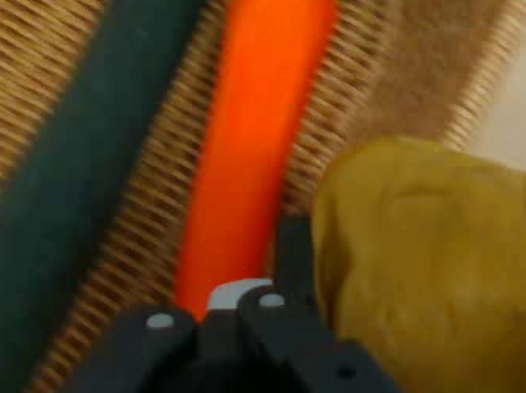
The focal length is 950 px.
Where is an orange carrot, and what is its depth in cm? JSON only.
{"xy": [284, 11], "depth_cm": 34.4}
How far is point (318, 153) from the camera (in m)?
0.345
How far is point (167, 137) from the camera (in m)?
0.363
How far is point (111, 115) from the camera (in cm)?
32.0
